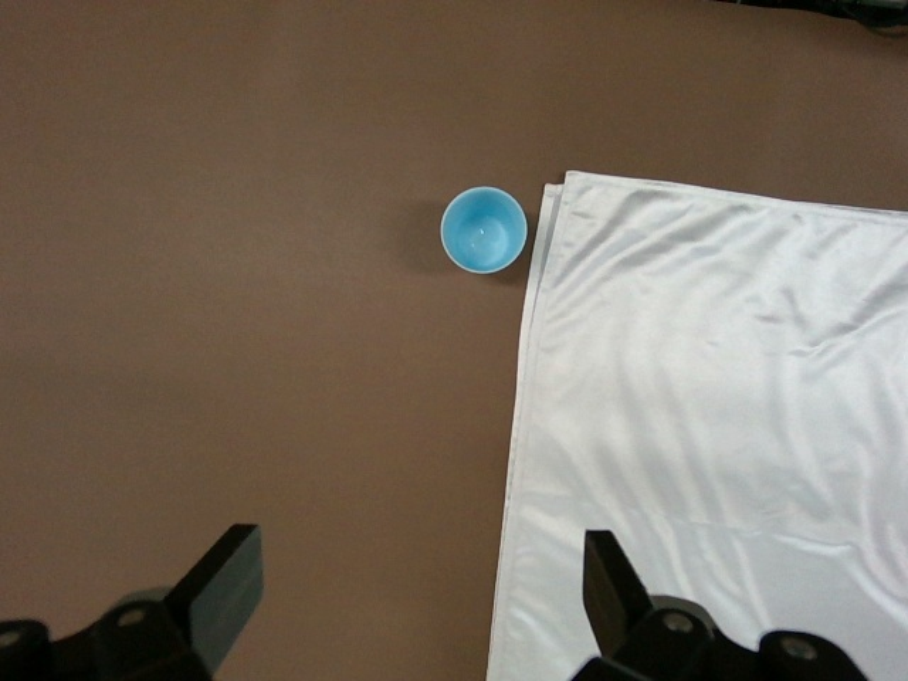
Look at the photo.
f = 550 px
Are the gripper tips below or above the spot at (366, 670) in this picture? In the picture, the gripper tips are above the spot at (366, 670).
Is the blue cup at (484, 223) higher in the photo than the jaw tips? Yes.
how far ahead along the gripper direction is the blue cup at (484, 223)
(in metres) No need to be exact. Estimated 0.42 m.
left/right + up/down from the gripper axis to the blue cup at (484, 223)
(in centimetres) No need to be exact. Move 4 cm right and 15 cm up.
